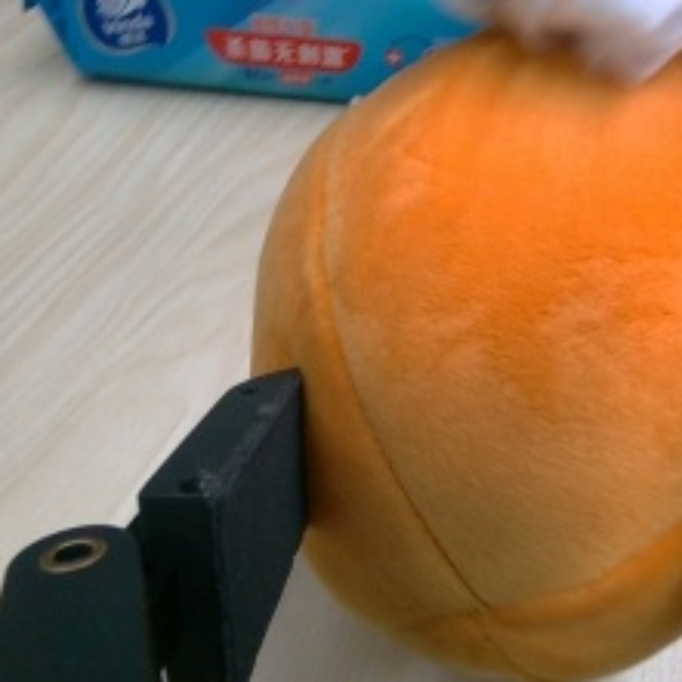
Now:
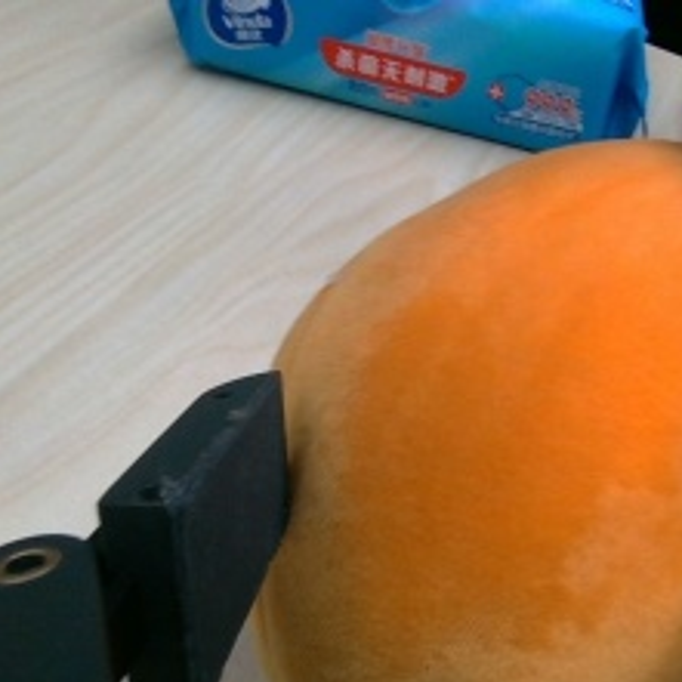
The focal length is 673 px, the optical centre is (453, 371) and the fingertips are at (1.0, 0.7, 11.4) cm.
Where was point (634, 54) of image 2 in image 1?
out of view
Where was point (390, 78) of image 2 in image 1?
[284, 60]
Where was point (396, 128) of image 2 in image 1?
[301, 110]
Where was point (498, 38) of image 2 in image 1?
[384, 2]
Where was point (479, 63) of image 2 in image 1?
[371, 30]
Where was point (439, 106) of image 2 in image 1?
[340, 81]
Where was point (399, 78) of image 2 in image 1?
[294, 59]
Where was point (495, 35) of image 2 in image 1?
[380, 1]
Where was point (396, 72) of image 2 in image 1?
[289, 53]
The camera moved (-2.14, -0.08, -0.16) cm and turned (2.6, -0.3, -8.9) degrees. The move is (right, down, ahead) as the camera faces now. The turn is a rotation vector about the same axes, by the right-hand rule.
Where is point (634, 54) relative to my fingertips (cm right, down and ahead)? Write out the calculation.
Match in image 1: out of view, so can't triangulate
Depth by eye ≈ 27.4 cm
Right of the camera = (x − centre x) × depth / focal length = (634 − 453) × 27.4 / 673 = 7.4 cm
Down from the camera = (y − centre y) × depth / focal length = (54 − 371) × 27.4 / 673 = -12.9 cm
From the fingertips = (right, down, depth) − fingertips = (7.4, -12.9, 27.4) − (1.0, 0.7, 11.4) = (6.4, -13.6, 16.0) cm
Between the fingers? no
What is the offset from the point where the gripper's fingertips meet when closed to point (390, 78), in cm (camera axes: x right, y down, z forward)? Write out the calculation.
Match in image 1: (284, 60)
Lens distortion: small
With the camera's turn undone = (284, 60) rotated by (-2.6, 0.3, 8.9) degrees = (338, 75)
Shift in x = 338 − 390 = -52 px
Pixels from centre = 338 − 453 = -115 px
Depth = (focal length × move right − pixels from centre × move ahead) / shift = (673 × (-2.14) − (-115) × (-0.16)) / (-52) = (-1440.22 − 18.4) / (-52) = -1458.62 / (-52) = 28.1 cm
Right of the camera = (x − centre x) × depth / focal length = (390 − 453) × 28.1 / 673 = -2.6 cm
Down from the camera = (y − centre y) × depth / focal length = (78 − 371) × 28.1 / 673 = -12.2 cm
From the fingertips = (right, down, depth) − fingertips = (-2.6, -12.2, 28.1) − (1.0, 0.7, 11.4) = (-3.6, -12.9, 16.7) cm
Between the fingers? no
